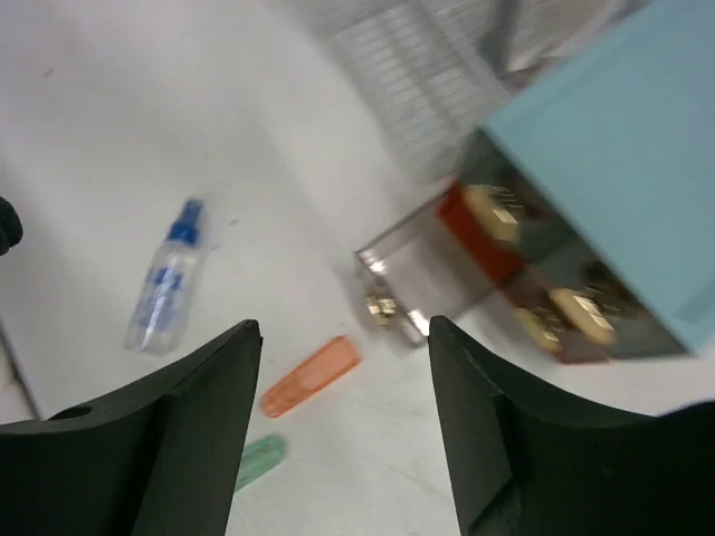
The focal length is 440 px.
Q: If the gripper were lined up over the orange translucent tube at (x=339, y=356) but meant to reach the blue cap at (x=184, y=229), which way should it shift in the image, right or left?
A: Left.
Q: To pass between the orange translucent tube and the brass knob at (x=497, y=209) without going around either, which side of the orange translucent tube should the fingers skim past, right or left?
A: Right.
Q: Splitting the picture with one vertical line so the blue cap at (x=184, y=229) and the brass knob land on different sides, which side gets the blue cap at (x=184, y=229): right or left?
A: Left.
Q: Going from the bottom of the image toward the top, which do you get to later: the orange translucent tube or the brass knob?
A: The brass knob.
